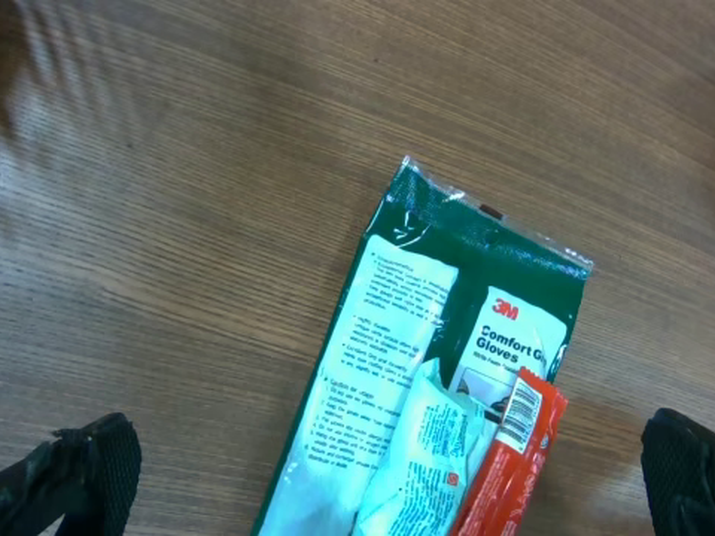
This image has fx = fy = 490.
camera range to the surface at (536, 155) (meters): 0.302
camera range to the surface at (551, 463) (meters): 0.275
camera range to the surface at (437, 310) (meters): 0.253
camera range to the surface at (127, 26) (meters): 0.247
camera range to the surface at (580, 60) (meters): 0.322
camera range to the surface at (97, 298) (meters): 0.227
